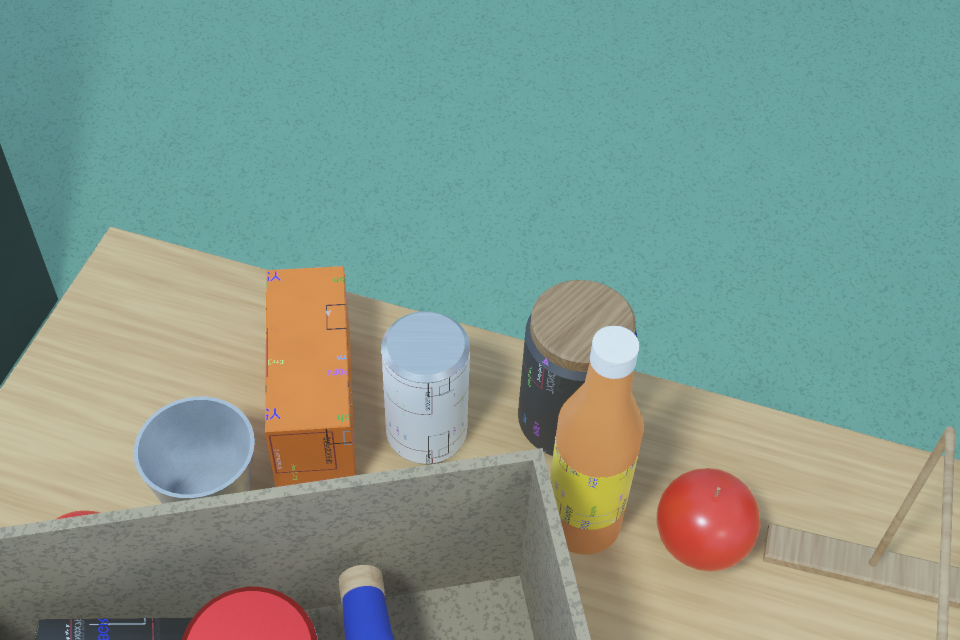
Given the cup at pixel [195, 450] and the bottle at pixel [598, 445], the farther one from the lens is the cup.
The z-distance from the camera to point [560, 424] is 89.4 centimeters.
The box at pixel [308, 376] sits 97.6 centimeters from the camera.
